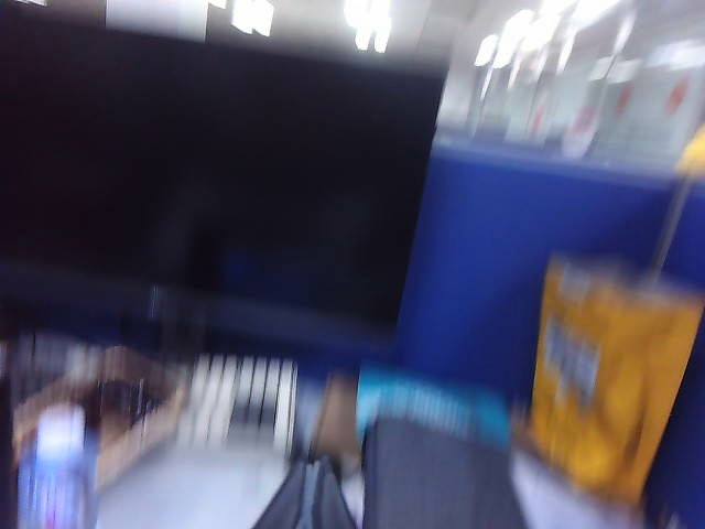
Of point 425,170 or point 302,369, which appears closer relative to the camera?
point 425,170

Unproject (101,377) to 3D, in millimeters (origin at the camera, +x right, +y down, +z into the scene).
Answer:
(-322, 144, 631)

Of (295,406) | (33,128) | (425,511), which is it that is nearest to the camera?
(425,511)

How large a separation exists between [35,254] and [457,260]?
1.825ft

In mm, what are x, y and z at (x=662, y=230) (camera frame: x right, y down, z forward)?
(412, -43, 683)

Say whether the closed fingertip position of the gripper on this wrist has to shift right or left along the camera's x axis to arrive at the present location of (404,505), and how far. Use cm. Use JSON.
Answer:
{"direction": "right", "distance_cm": 5.3}

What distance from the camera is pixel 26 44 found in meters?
0.556

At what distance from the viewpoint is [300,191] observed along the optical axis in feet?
1.963

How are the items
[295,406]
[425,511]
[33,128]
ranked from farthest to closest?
[295,406]
[33,128]
[425,511]

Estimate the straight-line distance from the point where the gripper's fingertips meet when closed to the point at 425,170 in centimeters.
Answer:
51.7

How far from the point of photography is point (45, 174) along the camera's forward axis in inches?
23.57

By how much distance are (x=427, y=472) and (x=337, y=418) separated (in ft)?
0.692

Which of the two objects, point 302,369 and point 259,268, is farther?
point 302,369

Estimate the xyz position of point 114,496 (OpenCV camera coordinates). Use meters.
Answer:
(-0.264, 0.252, 0.543)

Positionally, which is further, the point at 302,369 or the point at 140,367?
the point at 302,369

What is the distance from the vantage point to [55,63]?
0.561 metres

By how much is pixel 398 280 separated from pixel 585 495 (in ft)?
1.084

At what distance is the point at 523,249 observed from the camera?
0.712 meters

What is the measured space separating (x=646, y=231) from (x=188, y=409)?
2.148 ft

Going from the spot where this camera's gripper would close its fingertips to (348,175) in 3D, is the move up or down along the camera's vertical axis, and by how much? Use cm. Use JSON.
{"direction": "up", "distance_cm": 14.0}

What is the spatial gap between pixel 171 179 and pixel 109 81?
0.405ft

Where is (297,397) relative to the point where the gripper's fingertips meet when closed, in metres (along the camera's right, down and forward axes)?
(-0.085, 0.170, 0.678)

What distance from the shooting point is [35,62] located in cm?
56.1

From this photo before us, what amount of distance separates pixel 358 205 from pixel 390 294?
12.2 cm

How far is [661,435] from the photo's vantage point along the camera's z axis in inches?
23.29

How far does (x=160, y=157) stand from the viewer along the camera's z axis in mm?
590

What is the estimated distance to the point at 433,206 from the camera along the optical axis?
70.8cm
